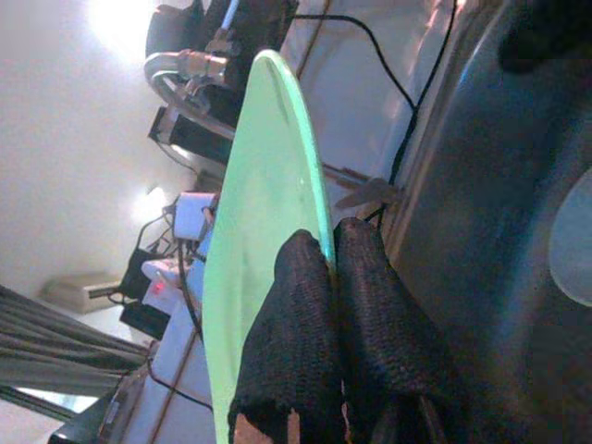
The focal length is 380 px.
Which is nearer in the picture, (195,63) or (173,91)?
(195,63)

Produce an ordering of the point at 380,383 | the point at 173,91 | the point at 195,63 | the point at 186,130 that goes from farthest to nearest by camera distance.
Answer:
the point at 186,130, the point at 173,91, the point at 195,63, the point at 380,383

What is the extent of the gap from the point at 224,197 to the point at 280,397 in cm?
20.0

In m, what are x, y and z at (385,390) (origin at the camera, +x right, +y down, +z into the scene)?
(0.013, 0.026, 0.056)

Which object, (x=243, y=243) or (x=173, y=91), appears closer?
(x=243, y=243)

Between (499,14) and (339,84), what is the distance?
0.755 feet

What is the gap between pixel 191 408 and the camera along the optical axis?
20.77 inches

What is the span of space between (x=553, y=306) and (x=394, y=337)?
1.449 ft

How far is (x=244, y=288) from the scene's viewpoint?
0.225 metres

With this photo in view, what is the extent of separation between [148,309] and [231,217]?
432 millimetres

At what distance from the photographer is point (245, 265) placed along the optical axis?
22.4 cm

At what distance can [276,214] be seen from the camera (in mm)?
185

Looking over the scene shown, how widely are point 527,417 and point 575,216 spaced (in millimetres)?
209

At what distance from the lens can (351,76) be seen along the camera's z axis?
57.5cm

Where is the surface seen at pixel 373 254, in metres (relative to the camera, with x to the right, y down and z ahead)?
(0.016, 0.007, 0.079)

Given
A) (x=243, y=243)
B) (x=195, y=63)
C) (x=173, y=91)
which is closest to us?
(x=243, y=243)

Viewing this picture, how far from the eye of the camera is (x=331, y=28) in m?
0.568

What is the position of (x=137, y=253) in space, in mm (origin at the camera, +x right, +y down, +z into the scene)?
(-261, 50, 597)

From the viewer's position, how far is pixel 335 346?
0.062 metres

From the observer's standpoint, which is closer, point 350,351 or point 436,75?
point 350,351

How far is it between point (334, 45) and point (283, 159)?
1.557ft

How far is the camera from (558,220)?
38.7 cm

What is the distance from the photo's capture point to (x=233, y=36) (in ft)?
1.046
